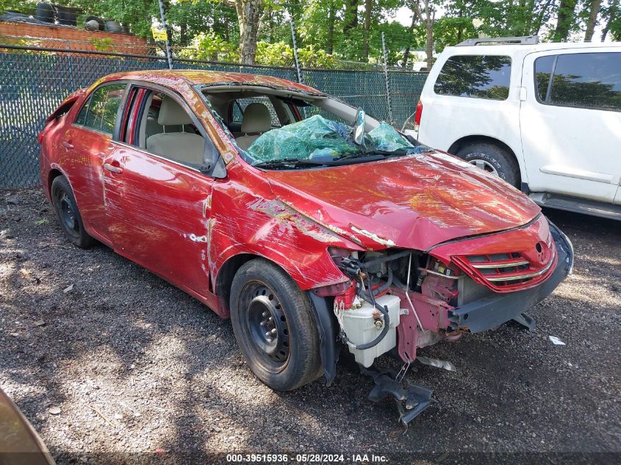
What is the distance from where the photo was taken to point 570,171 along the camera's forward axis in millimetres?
5656

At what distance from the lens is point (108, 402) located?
9.25 feet

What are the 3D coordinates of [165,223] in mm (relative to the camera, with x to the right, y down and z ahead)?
(-1033, -63, 3467)

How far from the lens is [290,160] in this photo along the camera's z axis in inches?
126

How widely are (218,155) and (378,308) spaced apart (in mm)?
1480

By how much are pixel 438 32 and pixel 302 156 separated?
2215cm

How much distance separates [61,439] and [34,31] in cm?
2176

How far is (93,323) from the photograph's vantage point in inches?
144

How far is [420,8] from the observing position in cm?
2075

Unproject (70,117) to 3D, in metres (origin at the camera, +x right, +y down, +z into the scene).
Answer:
(-2.37, -1.14, 4.80)

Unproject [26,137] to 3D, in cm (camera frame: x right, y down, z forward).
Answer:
(-408, -136, 699)

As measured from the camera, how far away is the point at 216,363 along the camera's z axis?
10.6 feet

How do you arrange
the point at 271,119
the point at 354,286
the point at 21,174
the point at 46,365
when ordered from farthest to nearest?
the point at 21,174
the point at 271,119
the point at 46,365
the point at 354,286

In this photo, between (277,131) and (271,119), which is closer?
(277,131)

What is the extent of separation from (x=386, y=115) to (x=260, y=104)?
7276 millimetres

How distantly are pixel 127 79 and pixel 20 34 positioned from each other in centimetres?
1906

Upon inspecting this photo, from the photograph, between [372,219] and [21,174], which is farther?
[21,174]

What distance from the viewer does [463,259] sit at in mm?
2465

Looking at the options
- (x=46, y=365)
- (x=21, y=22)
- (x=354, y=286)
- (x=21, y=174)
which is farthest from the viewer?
(x=21, y=22)

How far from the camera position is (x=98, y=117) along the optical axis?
14.5ft

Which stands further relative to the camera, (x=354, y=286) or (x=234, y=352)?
(x=234, y=352)

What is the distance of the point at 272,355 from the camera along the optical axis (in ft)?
9.47

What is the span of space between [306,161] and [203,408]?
5.39 ft
